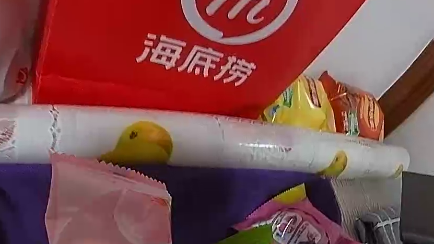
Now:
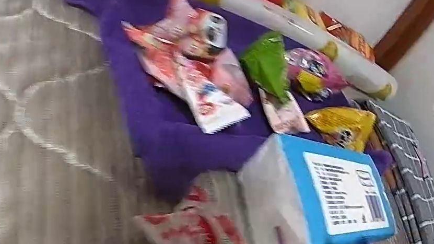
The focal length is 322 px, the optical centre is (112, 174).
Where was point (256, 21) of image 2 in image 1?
[232, 166]
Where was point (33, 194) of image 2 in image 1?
out of view
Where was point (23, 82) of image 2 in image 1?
out of view
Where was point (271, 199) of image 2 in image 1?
out of view
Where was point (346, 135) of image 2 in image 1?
out of view
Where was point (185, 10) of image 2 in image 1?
out of view
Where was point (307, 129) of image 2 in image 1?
out of view
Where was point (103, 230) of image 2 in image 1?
out of view
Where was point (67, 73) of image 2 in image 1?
out of view
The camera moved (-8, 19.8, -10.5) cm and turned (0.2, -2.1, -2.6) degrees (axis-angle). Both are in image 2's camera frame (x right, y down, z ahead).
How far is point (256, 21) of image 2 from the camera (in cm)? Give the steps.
Same point in image 1: (232, 166)
Lens distortion: too large to triangulate
Estimated depth: about 35.1 cm
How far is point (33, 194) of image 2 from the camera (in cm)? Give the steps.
Same point in image 1: out of view, so can't triangulate
Estimated depth: about 19.4 cm
